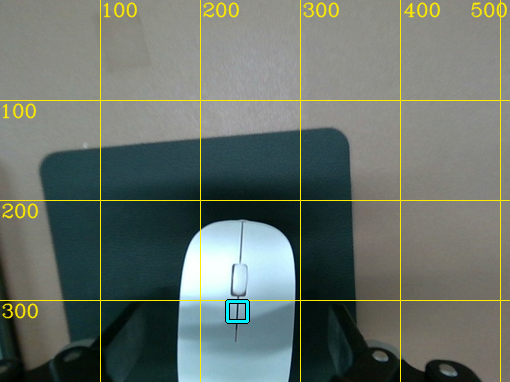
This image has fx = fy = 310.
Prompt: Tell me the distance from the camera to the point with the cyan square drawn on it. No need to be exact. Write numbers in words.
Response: fifteen centimetres

